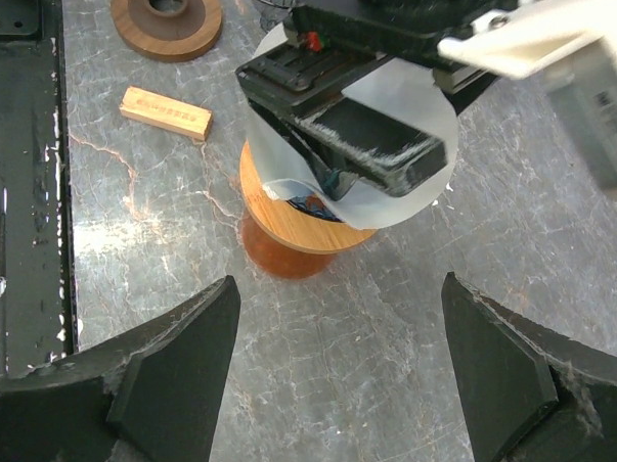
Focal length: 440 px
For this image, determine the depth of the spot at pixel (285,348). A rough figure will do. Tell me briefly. Roughly 0.38 m.
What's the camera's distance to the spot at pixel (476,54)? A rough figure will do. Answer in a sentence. That's 0.12 m.
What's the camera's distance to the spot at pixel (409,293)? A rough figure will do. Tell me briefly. Around 0.41 m.
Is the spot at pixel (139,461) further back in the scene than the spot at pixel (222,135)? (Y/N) N.
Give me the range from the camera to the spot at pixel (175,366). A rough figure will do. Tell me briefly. About 0.09 m.
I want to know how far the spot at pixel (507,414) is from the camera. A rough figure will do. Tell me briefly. Somewhere near 0.09 m.
